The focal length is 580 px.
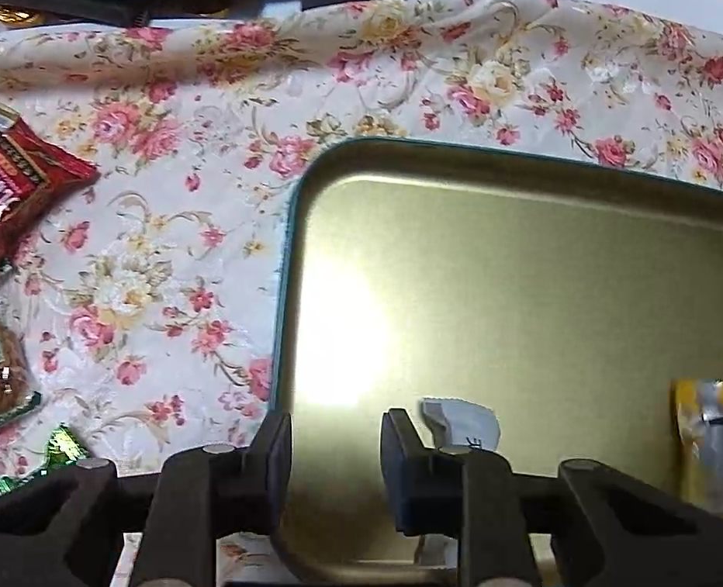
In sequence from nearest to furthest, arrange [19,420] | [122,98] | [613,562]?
1. [613,562]
2. [19,420]
3. [122,98]

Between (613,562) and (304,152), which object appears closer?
(613,562)

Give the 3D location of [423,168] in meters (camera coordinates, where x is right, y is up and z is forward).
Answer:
(0.032, 0.064, 0.291)

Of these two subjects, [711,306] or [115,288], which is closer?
[115,288]

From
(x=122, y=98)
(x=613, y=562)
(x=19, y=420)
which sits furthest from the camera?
(x=122, y=98)

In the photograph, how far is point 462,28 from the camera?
0.301 meters

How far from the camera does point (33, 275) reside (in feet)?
0.876

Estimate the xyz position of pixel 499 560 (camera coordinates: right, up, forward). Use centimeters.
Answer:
(1.8, -3.4, 6.8)

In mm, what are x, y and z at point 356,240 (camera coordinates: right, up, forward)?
(-2, 26, 285)

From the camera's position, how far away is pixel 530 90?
0.325 metres

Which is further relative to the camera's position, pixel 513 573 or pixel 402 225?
pixel 402 225

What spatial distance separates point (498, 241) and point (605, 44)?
0.159 meters

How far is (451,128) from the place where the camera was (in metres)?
0.311

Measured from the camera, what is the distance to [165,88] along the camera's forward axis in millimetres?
300

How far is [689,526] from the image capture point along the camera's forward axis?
7.1 cm

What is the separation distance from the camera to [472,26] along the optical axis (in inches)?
11.86

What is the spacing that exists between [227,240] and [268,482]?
0.648ft

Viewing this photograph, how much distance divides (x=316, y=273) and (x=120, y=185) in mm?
115

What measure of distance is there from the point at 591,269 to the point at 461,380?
0.097 m

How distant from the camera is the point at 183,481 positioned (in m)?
0.087

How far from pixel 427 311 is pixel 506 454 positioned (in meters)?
0.081

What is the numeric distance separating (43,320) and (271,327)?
119mm

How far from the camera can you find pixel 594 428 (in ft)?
0.911
